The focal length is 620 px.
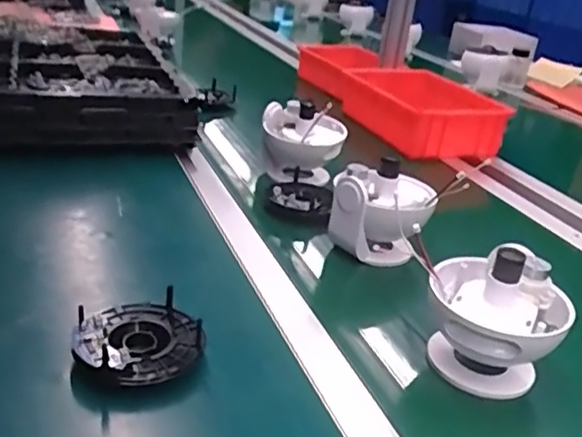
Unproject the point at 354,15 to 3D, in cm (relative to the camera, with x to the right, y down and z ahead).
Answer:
(20.9, -67.0, 204.2)

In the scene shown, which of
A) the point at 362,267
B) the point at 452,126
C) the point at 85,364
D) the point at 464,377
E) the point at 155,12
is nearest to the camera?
the point at 85,364

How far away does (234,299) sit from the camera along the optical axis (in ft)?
1.961

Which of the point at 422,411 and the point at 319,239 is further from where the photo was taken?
the point at 319,239

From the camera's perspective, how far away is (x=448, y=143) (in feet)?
3.341

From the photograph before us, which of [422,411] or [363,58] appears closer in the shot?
[422,411]

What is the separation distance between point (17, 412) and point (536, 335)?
0.390 m

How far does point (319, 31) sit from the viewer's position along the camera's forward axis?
2252 millimetres

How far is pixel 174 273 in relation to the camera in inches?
24.30

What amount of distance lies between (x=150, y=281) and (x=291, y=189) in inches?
10.59

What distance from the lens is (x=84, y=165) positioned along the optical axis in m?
0.818

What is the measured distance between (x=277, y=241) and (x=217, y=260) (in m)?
0.182

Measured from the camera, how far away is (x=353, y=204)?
2.188ft

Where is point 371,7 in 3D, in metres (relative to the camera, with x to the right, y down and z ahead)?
(0.275, -0.717, 2.104)

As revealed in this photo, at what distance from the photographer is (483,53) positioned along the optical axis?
1506 mm

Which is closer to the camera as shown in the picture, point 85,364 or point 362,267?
point 85,364

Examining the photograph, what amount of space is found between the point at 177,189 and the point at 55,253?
21.3 centimetres

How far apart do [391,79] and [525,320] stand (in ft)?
2.858

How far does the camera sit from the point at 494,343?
0.497 metres

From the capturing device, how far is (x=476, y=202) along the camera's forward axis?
99.9 cm

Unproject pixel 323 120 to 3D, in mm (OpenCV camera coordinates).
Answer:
(45, -136, 855)

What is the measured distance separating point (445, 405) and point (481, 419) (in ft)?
0.106

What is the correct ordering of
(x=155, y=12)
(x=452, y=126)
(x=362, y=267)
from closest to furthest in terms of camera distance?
(x=362, y=267), (x=452, y=126), (x=155, y=12)
